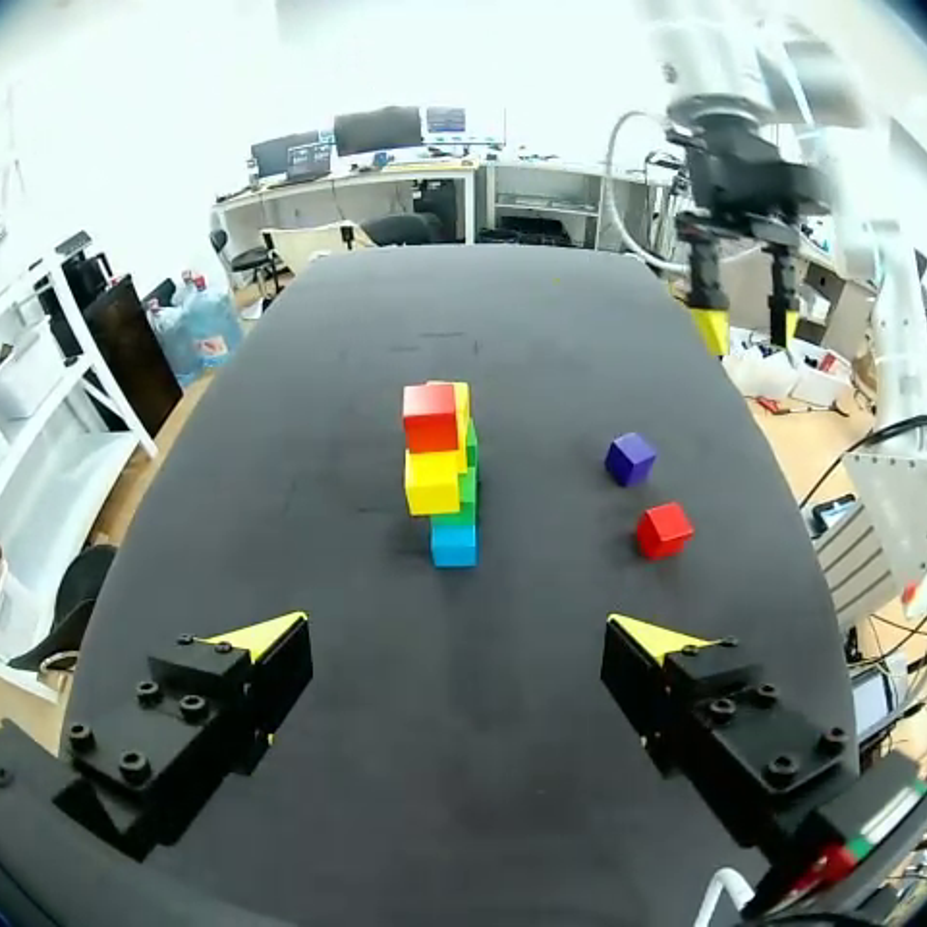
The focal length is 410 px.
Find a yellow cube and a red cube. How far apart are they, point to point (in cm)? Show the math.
Yellow cube: at (429, 481), depth ≈ 23.1 cm
Red cube: at (429, 404), depth ≈ 22.9 cm
Offset across the image ≈ 4.4 cm
Depth offset = 23.1 - 22.9 = 0.2 cm
Straight-line distance = sqrt(offset across the image^2 + depth offset^2) = sqrt(4.4^2 + 0.2^2) = 4.4 cm
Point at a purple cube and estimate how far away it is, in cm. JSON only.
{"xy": [632, 458], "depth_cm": 31.4}
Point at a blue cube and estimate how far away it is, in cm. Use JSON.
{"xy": [456, 549], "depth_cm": 27.6}
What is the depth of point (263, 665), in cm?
7.5
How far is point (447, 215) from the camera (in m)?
2.114
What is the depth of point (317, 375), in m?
0.453
